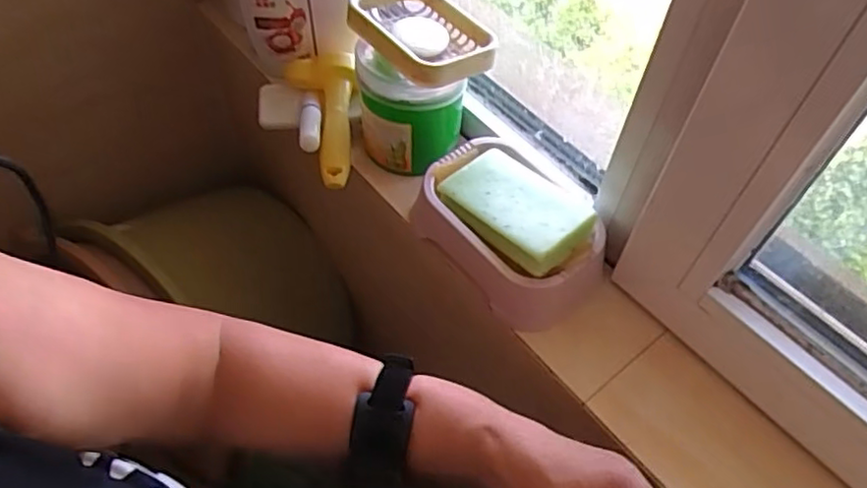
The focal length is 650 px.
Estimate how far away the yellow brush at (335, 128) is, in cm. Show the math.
Edges: (321, 54), (332, 188)
Actual size across the line of sight ≈ 12.0 cm
Apparent size = √((332 - 321)² + (188 - 54)²) = 134 px
Depth = focal length · actual size / apparent size = 650 · 12.0 / 134 = 58.2 cm
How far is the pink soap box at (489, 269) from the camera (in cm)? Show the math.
Edges: (439, 158), (583, 302)
Actual size across the line of sight ≈ 16.1 cm
Apparent size = √((583 - 439)² + (302 - 158)²) = 204 px
Depth = focal length · actual size / apparent size = 650 · 16.1 / 204 = 51.3 cm
